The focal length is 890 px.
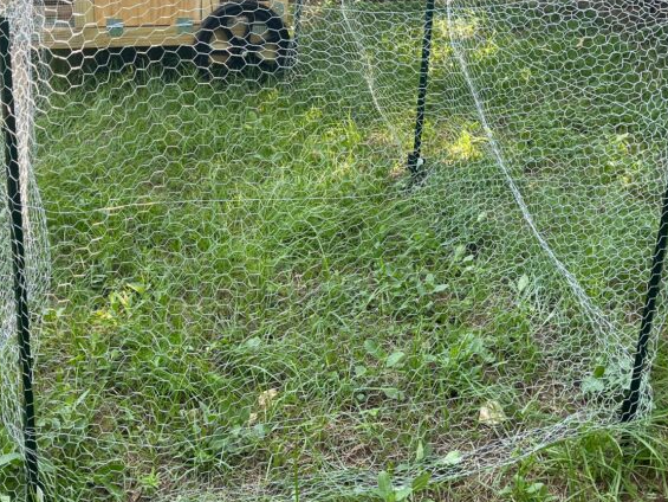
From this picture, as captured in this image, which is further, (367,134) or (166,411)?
(367,134)

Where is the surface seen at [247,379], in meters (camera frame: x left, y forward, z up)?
(0.24, 2.47, -0.35)

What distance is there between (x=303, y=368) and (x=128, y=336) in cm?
51

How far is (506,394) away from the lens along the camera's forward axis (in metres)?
2.50

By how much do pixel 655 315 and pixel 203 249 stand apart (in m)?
1.45

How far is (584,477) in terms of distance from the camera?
224cm

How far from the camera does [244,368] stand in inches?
99.3

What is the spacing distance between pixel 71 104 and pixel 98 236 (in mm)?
1049

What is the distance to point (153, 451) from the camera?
2214 mm

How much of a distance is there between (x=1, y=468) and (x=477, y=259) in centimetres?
171

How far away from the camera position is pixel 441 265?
3.06m

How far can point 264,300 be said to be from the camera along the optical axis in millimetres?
2834

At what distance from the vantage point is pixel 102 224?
3.05 m

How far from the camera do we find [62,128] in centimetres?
368

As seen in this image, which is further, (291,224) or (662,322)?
(291,224)

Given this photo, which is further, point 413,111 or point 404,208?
point 413,111

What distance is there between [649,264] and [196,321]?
1.45 metres

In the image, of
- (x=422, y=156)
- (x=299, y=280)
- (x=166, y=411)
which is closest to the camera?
(x=166, y=411)

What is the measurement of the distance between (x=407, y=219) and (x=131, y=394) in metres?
1.33

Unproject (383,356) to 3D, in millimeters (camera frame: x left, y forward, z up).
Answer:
(-139, 2608, -301)

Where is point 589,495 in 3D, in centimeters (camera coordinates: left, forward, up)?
(-59, 220, -57)

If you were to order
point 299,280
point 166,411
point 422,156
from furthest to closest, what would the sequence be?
1. point 422,156
2. point 299,280
3. point 166,411

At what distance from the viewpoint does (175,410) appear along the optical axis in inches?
92.0
